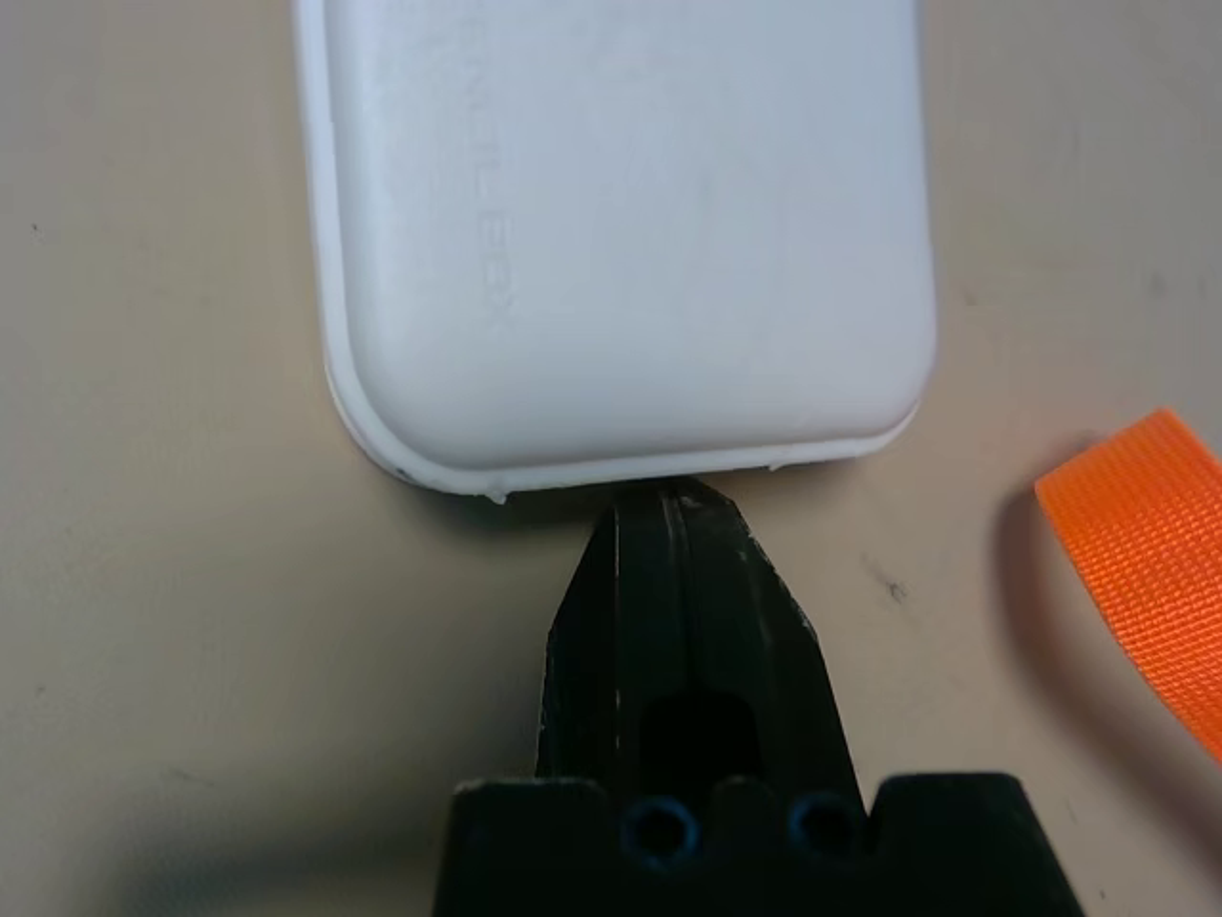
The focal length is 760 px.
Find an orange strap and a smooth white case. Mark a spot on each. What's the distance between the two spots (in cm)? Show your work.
Orange strap: pixel (1135, 505), depth ≈ 12.4 cm
Smooth white case: pixel (621, 230), depth ≈ 9.4 cm
Offset in the image plane ≈ 9.4 cm
Depth offset = 12.4 − 9.4 = 3.0 cm
Total distance = √(offset in the image plane² + depth offset²) = √(9.4² + 3.0²) = 9.9 cm
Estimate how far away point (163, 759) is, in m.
0.093
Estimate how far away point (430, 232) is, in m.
0.089
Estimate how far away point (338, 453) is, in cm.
10.6
